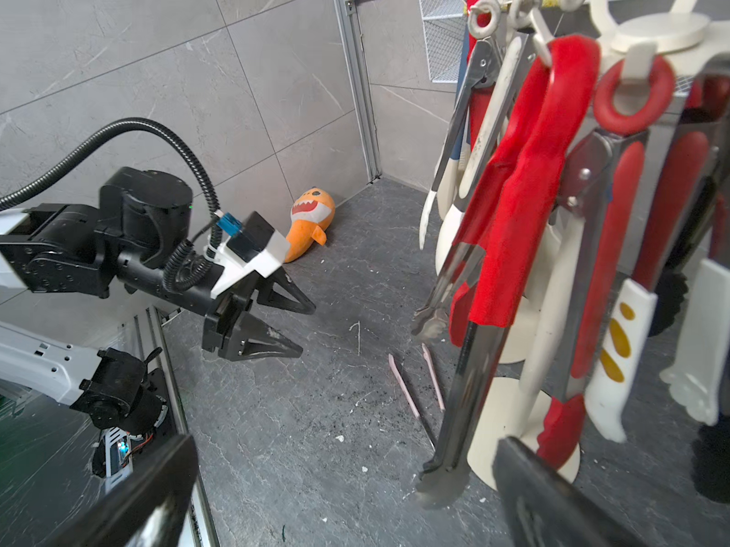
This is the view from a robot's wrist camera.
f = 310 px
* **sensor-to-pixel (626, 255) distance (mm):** 145
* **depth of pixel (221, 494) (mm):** 420
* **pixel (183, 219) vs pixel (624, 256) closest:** pixel (624, 256)
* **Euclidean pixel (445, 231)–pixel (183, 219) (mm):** 261
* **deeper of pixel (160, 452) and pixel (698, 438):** pixel (698, 438)
